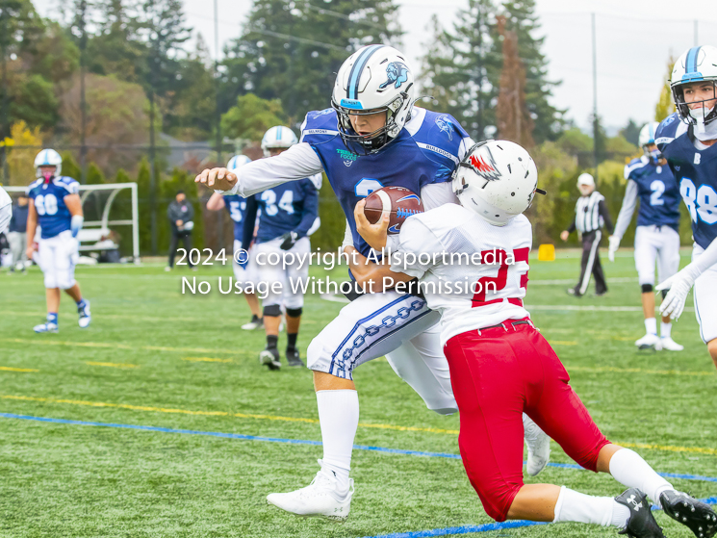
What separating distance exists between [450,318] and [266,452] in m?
3.50

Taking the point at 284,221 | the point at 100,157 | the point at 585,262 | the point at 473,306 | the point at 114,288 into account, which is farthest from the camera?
the point at 100,157

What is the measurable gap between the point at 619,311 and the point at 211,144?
36580mm

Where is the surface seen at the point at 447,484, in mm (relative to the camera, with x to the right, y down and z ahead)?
(408, 993, 8557)

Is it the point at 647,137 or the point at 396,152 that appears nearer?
the point at 396,152

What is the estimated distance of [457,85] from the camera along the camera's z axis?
236ft

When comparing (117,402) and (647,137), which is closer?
(117,402)

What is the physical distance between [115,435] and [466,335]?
476cm

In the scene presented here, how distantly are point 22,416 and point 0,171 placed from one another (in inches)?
1847

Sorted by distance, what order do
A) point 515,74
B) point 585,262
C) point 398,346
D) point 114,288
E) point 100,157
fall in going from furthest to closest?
point 515,74
point 100,157
point 114,288
point 585,262
point 398,346

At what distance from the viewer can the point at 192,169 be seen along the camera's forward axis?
196ft

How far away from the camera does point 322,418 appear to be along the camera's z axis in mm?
6921

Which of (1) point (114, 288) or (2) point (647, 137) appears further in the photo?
(1) point (114, 288)

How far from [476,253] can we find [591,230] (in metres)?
22.3

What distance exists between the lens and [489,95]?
7103 cm

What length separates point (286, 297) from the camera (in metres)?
16.1

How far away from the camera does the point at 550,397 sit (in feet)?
20.4

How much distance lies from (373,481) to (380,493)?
407mm

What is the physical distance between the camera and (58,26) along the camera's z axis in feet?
213

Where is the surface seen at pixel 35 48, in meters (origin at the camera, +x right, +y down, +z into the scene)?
(-11.45, -7.80, 65.69)

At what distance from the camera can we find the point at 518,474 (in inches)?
241

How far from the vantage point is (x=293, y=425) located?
11185mm

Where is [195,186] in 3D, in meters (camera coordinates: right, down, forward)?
(-5.13, -2.61, 58.51)
